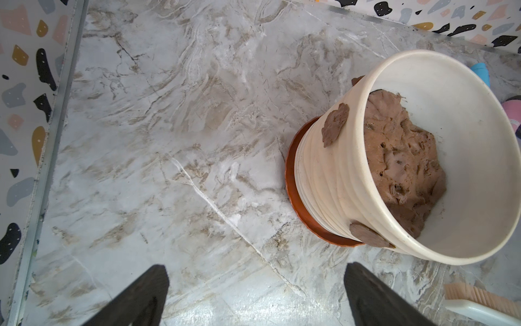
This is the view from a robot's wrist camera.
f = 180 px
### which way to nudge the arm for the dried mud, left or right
right

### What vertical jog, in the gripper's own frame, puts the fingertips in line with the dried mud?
up: 4.4 centimeters

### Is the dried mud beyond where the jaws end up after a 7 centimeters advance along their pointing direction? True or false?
true

